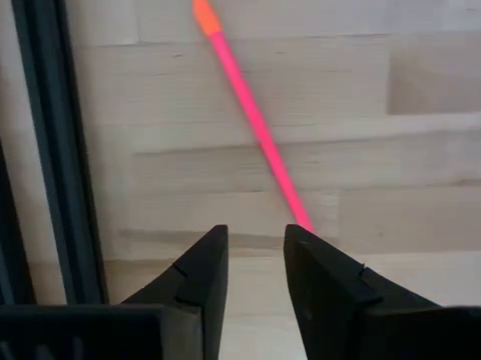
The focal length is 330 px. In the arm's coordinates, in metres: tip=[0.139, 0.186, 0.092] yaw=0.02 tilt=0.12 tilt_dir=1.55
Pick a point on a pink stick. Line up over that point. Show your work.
Pink stick: at (218, 41)
Where the gripper would land: (242, 177)
Offset right in the image: about -0.014 m
Offset up in the image: about 0.081 m
Image right, in the arm's axes = (cos(yaw), sin(yaw)) = (cos(0.02), sin(0.02)) = (1.000, 0.020)
Image up, in the arm's axes = (-sin(yaw), cos(yaw)) = (-0.020, 1.000)
Move = offset right * image right + offset up * image up = -0.014 * (1.000, 0.020) + 0.081 * (-0.020, 1.000) = (-0.016, 0.081) m
Goal = tip + move = (0.139, 0.186) + (-0.016, 0.081) = (0.123, 0.267) m
Distance to move = sqrt((-0.016)^2 + 0.081^2) = 0.083 m
Lined up already (within 0.02 m)? 0.083 >= 0.02, so no
